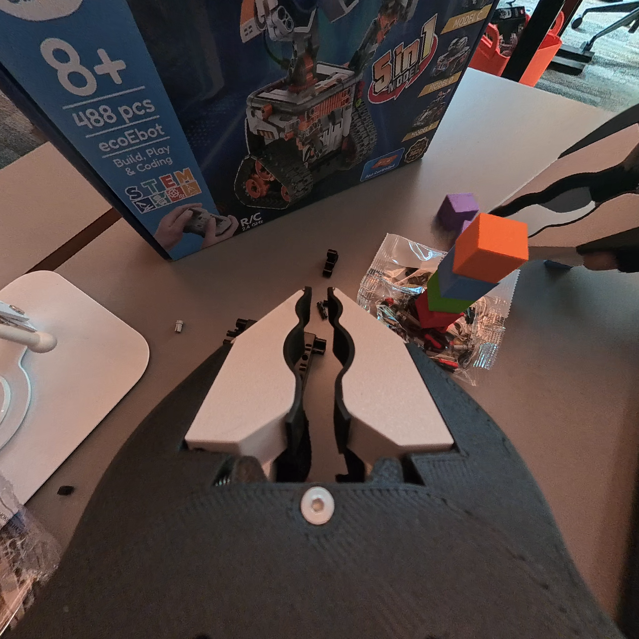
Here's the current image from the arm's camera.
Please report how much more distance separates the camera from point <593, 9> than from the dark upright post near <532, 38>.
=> The camera's distance to point <593, 9> is greater than its distance to the dark upright post near <532, 38> by 81.7 cm.
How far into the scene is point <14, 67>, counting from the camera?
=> Looking through the camera, point <14, 67> is about 11.7 cm away.
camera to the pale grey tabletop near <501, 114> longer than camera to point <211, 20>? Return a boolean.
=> true
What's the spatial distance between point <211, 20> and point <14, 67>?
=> In the real scene, point <211, 20> and point <14, 67> are separated by 9.0 cm, point to point.
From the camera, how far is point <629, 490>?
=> The distance from the camera to point <629, 490> is 18.8 cm.
